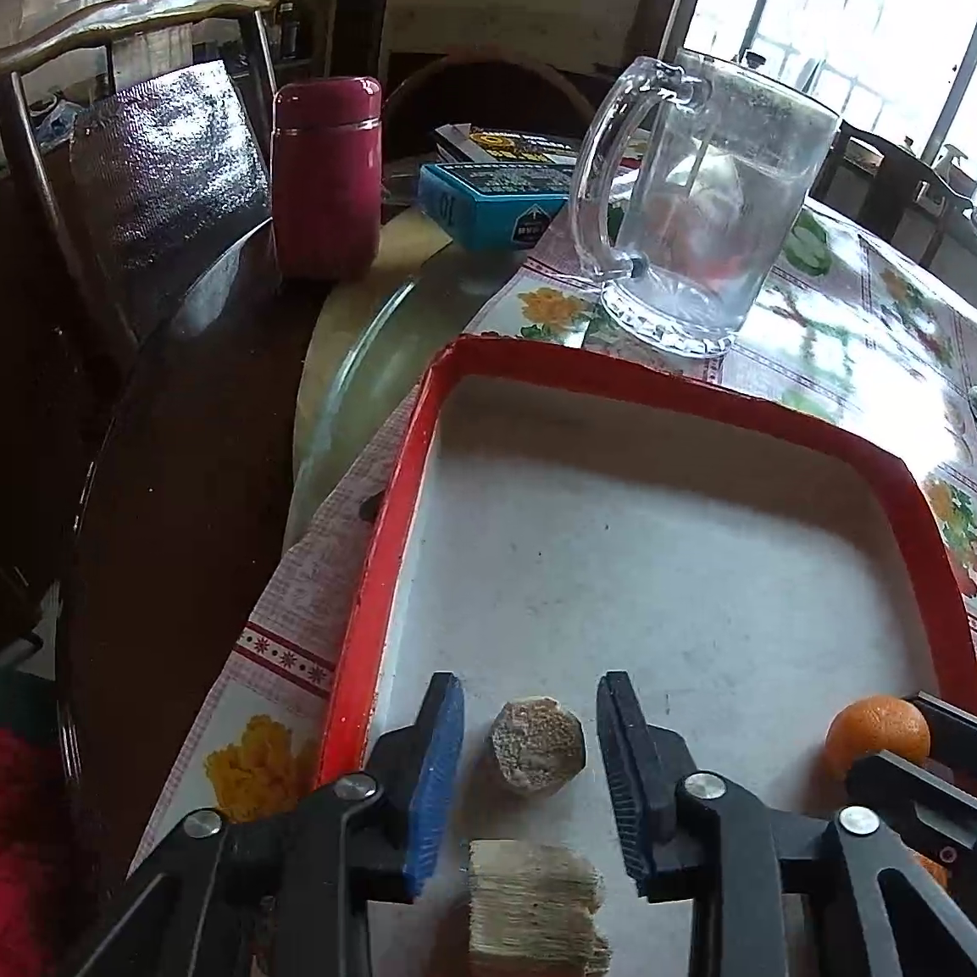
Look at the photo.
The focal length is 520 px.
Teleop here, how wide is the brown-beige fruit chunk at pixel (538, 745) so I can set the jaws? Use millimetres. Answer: About 21 mm
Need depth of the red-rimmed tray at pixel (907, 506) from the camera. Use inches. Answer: About 7.3 in
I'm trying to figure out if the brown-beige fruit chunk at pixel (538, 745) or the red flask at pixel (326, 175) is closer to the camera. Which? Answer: The brown-beige fruit chunk
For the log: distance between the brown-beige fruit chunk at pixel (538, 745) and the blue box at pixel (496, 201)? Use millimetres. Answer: About 276 mm
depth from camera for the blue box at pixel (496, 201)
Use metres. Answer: About 0.246 m
